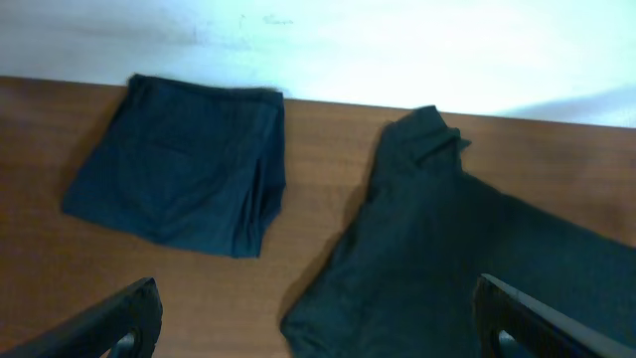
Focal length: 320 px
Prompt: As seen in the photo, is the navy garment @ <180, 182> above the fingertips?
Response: yes

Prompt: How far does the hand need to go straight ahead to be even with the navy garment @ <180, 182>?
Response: 33.8 centimetres

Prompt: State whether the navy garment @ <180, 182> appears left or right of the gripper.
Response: left

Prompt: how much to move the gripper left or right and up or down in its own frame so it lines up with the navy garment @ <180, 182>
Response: left 19.8 centimetres, down 13.3 centimetres

